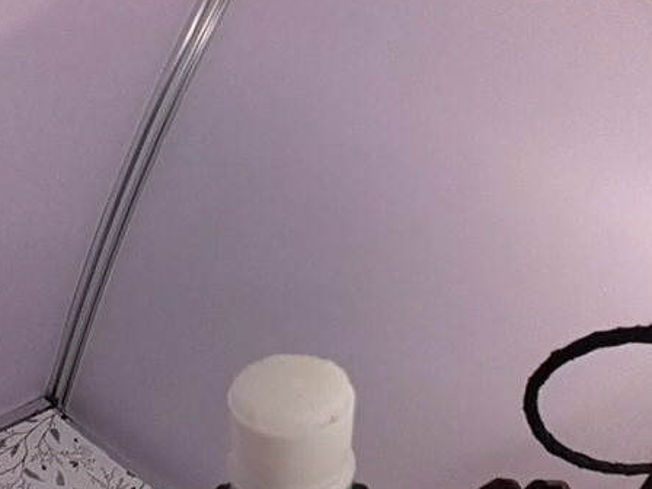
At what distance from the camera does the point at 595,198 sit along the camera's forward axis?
545mm

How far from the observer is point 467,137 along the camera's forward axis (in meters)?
0.577

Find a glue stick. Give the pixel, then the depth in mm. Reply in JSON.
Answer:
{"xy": [291, 472], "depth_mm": 60}

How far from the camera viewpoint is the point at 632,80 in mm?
526

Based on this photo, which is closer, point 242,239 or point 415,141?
point 415,141

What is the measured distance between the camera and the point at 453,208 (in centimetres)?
58.5

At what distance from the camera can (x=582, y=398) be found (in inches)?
21.96

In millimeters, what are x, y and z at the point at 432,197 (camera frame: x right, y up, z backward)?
(129, 57, -589)

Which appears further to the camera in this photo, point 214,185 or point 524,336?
point 214,185

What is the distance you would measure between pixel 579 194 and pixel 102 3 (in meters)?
0.594

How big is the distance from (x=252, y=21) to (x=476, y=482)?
2.269 feet

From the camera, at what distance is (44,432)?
610 mm

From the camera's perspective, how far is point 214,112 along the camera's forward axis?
646mm

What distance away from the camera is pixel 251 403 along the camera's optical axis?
63 mm

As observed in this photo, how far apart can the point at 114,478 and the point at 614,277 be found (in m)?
0.722

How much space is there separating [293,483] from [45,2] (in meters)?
0.505

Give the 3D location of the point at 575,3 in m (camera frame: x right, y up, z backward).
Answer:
(0.325, 0.308, -0.535)

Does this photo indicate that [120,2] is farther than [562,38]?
No
